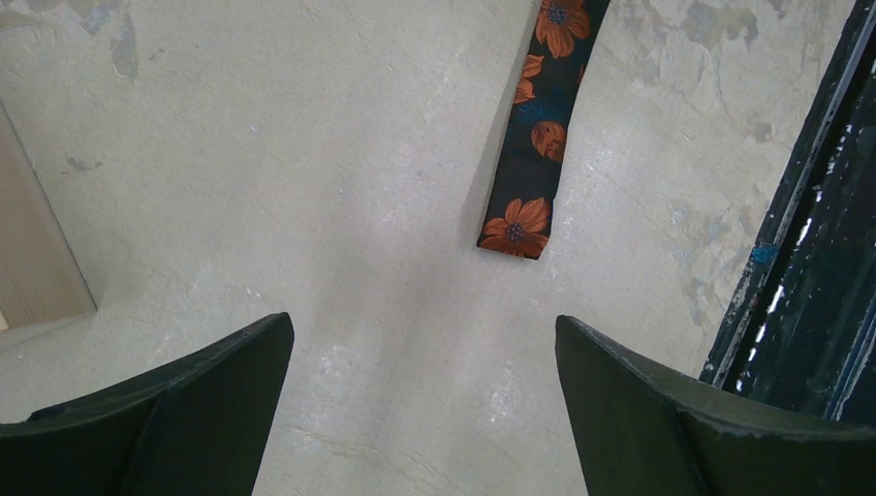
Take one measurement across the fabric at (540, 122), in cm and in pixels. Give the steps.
Real size ~ 3.2 cm
Edge pixels: (510, 115), (567, 129)
Size in the image = sqrt((567 - 510)**2 + (129 - 115)**2) = 59 px
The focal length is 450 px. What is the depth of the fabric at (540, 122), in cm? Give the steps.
Distance = focal length * real size / size in the image = 450 * 3.2 / 59 = 24.4 cm
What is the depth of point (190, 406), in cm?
8.8
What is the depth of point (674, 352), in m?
0.27
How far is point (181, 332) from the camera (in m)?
0.24
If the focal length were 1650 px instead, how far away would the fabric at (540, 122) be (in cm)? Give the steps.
Distance = focal length * real size / size in the image = 1650 * 3.2 / 59 = 89.5 cm
